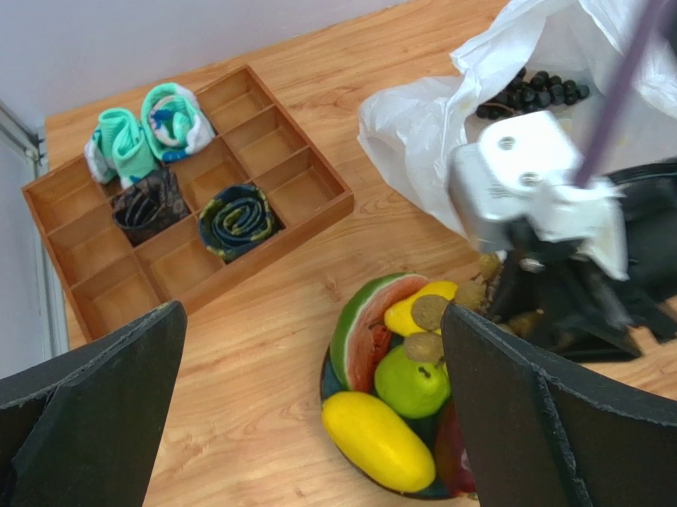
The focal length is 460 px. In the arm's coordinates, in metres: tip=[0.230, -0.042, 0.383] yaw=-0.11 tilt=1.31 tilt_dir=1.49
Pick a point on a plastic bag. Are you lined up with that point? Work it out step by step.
Plastic bag: pixel (420, 128)
Spot straight below the gripper: (346, 415)
Gap right in the image ≈ 0.078 m
Gap up in the image ≈ 0.245 m
Image right, in the arm's axes = (cos(yaw), sin(yaw)) = (cos(-0.11), sin(-0.11)) = (0.994, -0.110)
Image up, in the arm's axes = (-sin(yaw), cos(yaw)) = (0.110, 0.994)
Move = gap right * image right + gap up * image up = 0.078 * (0.994, -0.110) + 0.245 * (0.110, 0.994) = (0.104, 0.235) m
New position = tip + move = (0.230, -0.042) + (0.104, 0.235) = (0.334, 0.193) m
Distance to move = sqrt(0.104^2 + 0.235^2) = 0.257 m
Lined up (within 0.02 m)? 0.257 >= 0.02, so no
